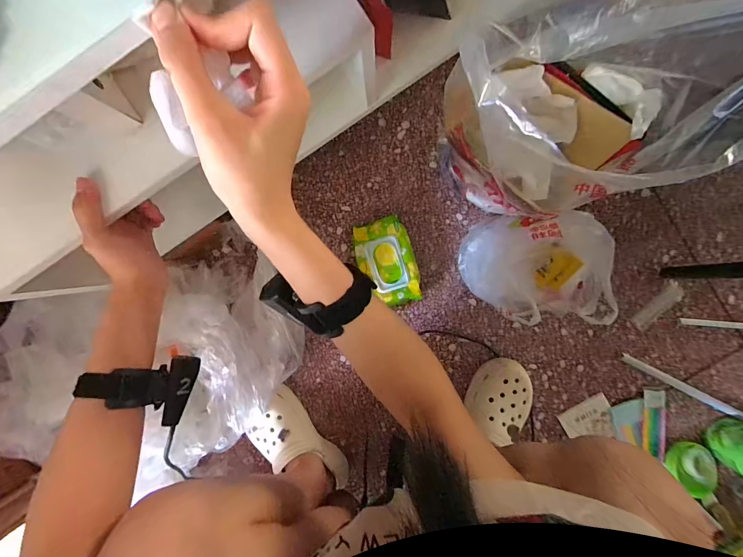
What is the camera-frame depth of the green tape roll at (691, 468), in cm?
71.2
